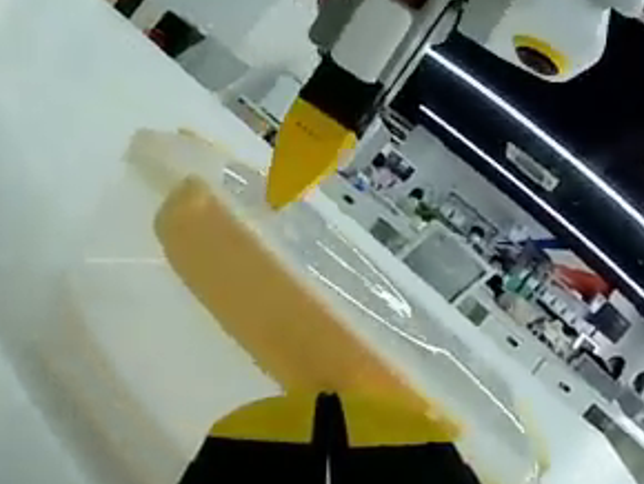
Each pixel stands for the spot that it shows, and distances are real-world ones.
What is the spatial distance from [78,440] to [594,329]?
5510mm

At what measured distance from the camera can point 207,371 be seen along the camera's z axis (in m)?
0.221

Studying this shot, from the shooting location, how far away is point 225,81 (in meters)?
1.836

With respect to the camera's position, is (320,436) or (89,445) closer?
(320,436)

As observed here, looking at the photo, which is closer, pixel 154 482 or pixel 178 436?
pixel 154 482

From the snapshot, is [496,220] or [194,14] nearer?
[194,14]

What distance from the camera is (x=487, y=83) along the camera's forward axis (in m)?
4.355

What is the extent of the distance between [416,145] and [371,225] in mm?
3121

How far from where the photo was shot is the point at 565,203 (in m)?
4.666

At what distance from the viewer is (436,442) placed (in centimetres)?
8.9

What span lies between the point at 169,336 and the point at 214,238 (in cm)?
9.8

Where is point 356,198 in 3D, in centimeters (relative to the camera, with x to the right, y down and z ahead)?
(19.0, -23.7, 257.2)

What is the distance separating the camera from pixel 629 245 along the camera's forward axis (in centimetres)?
451.0

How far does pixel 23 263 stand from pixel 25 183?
7.4cm

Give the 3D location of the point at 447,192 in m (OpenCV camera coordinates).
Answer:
(1.442, -0.559, 5.249)

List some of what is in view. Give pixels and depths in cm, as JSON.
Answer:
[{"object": "yellow latch", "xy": [258, 294], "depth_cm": 14.4}]

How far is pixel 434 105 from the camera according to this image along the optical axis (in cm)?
491.8

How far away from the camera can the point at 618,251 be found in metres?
4.543
